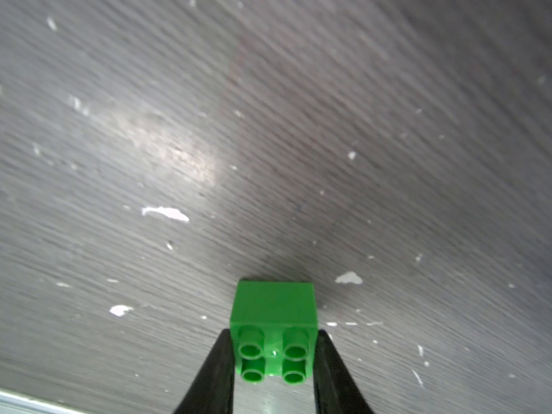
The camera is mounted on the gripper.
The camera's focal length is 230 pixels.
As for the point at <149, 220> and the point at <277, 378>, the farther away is the point at <277, 378>.
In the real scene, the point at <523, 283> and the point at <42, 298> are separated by 20.7 cm, point to point.
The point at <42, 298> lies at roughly 10.6 cm from the camera.
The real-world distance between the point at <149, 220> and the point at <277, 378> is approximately 11.1 cm.
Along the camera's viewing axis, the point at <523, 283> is 9.2 cm out.
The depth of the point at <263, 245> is 8.7 cm.
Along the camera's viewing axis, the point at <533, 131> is 6.4 cm out.
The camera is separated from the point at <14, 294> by 10.6 cm.
